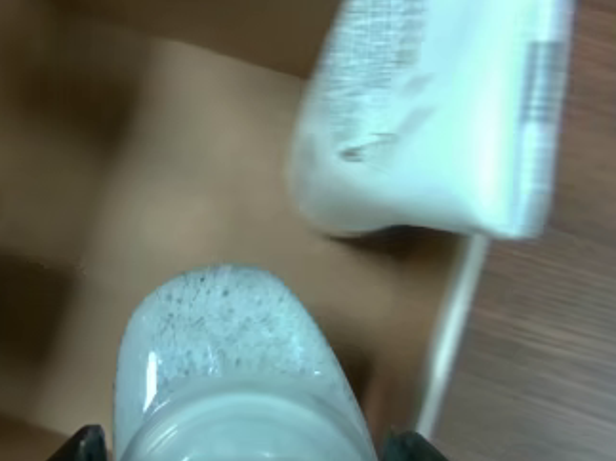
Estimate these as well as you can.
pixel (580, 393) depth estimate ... 272 millimeters
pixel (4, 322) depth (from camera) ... 262 millimeters
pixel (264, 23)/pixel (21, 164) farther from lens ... pixel (21, 164)
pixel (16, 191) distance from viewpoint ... 267 millimeters
